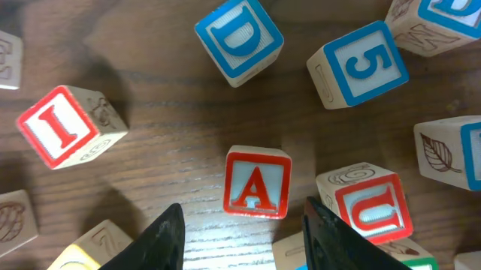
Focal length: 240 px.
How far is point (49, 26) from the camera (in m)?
0.142
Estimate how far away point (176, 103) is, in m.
0.142
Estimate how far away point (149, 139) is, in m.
0.143
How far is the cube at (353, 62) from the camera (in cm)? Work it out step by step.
Actual span ≈ 3.0 cm
Edge pixels: (342, 37), (370, 98)
Span in pixels = √((370 − 342)² + (98 − 37)²) = 67 px
Distance = focal length × actual span ÷ span in pixels = 240 × 3.0 ÷ 67 = 10.7 cm
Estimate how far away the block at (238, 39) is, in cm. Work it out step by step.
Actual span ≈ 3.1 cm
Edge pixels: (212, 58), (269, 18)
Span in pixels = √((269 − 212)² + (58 − 18)²) = 70 px
Distance = focal length × actual span ÷ span in pixels = 240 × 3.1 ÷ 70 = 10.6 cm
